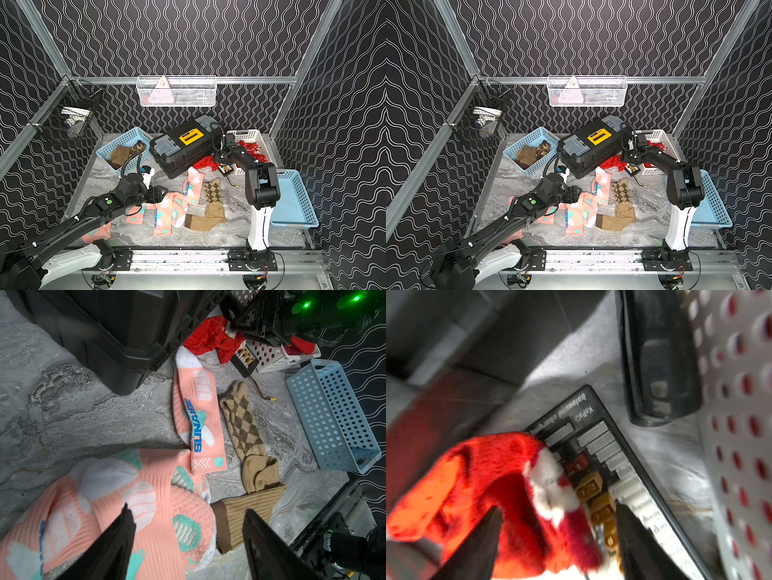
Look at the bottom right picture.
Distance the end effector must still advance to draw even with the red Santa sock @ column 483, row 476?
2.0 cm.
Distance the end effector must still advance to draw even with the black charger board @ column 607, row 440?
3.7 cm.
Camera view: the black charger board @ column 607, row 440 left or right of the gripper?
Right.
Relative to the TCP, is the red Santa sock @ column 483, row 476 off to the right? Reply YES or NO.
NO.
